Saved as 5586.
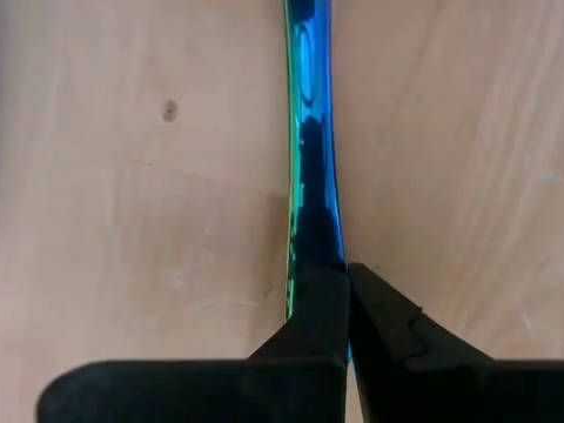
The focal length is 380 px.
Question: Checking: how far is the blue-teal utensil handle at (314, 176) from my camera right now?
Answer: Approximately 9.9 cm

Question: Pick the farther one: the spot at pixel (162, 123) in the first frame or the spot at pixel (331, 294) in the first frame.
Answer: The spot at pixel (162, 123) in the first frame

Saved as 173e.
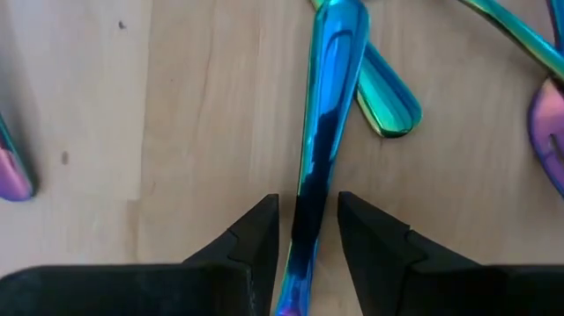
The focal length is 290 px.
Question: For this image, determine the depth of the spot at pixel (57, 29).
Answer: Approximately 11.3 cm

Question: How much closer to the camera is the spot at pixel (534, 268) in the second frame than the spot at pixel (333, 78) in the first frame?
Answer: 6.3 cm

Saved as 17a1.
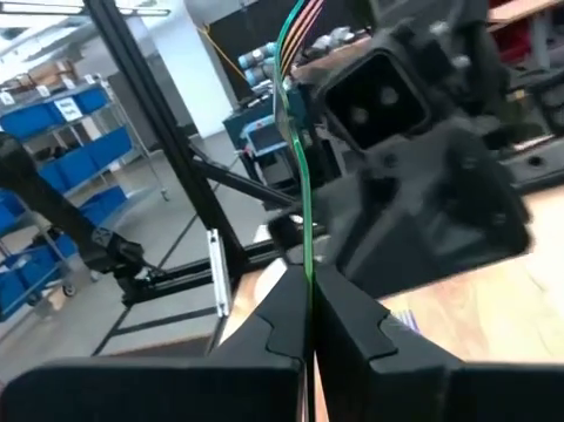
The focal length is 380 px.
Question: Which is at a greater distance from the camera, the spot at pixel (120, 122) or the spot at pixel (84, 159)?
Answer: The spot at pixel (120, 122)

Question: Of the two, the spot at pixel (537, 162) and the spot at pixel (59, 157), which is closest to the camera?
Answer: The spot at pixel (537, 162)

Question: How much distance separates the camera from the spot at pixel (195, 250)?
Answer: Approximately 318.5 cm

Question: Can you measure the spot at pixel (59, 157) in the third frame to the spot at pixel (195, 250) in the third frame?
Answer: Approximately 173.7 cm

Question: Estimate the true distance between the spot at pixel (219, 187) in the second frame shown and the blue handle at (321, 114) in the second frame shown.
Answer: Approximately 4.7 cm

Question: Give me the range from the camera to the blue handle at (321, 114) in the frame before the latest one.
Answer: Approximately 9.9 cm

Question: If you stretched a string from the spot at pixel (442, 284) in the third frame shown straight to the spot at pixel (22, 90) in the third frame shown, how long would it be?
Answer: Approximately 431.0 cm

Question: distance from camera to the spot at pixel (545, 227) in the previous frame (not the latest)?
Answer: Approximately 9.4 cm

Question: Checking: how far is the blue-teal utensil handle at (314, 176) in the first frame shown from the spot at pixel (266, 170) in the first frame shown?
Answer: Approximately 1.3 cm

